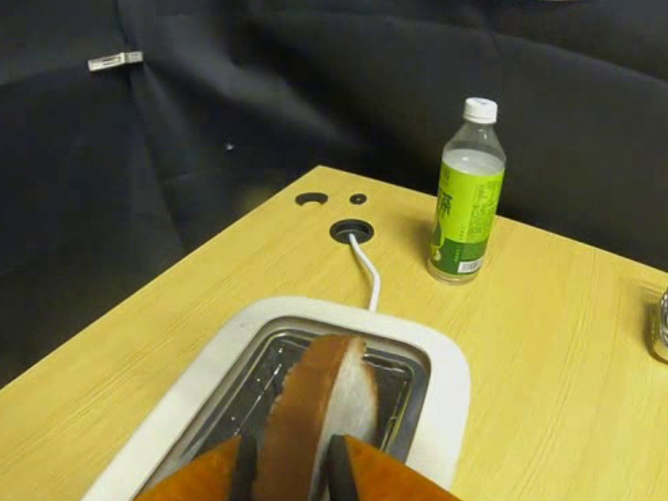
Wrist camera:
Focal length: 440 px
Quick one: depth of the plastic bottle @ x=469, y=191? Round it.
17 inches

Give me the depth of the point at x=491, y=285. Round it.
19 inches

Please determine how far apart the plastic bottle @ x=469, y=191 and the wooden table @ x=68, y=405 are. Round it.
18 inches

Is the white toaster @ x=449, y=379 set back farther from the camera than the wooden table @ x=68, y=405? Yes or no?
no

